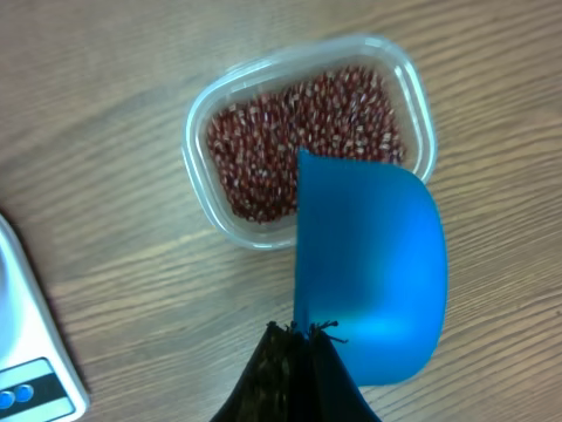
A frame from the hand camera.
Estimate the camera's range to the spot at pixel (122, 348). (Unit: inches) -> approximately 12.8 in
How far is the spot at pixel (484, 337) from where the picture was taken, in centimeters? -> approximately 34.6 cm
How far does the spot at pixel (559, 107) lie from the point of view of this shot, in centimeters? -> approximately 32.7 cm
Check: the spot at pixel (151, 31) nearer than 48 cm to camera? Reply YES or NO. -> YES
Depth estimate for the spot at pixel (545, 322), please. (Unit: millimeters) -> approximately 349 mm
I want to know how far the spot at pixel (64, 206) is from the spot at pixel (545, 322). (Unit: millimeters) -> approximately 441 mm
